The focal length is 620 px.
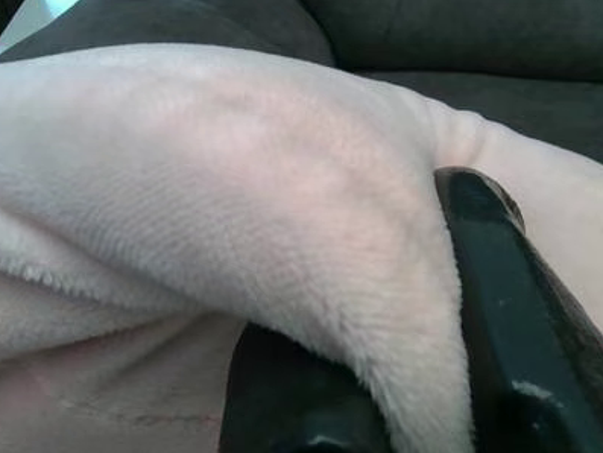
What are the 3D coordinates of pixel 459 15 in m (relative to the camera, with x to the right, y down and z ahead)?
(0.172, -0.229, 0.669)

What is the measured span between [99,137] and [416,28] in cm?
67.7

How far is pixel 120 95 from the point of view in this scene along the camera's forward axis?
6.8 cm

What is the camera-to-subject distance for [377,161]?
0.06 m

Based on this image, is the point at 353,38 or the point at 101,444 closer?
the point at 101,444

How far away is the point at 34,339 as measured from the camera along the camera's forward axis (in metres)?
0.08

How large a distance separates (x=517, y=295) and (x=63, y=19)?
2.087 feet

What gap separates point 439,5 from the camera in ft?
2.20

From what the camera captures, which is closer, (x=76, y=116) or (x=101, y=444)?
(x=76, y=116)

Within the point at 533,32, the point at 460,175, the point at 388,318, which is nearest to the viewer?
the point at 388,318

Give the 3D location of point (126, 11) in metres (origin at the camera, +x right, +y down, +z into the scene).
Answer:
(-0.172, -0.212, 0.603)

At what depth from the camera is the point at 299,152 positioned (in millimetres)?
61

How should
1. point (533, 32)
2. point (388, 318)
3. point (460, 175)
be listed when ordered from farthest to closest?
1. point (533, 32)
2. point (460, 175)
3. point (388, 318)

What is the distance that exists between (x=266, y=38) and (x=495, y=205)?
0.61 metres

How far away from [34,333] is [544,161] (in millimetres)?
88

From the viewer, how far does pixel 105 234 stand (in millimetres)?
62

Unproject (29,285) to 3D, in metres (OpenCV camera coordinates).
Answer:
(-0.032, 0.007, 0.072)

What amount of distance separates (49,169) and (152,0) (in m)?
0.61

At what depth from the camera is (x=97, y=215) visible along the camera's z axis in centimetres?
6.2

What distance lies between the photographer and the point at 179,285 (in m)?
0.06

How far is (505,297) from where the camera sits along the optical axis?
60mm

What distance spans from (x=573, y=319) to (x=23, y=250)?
0.196ft
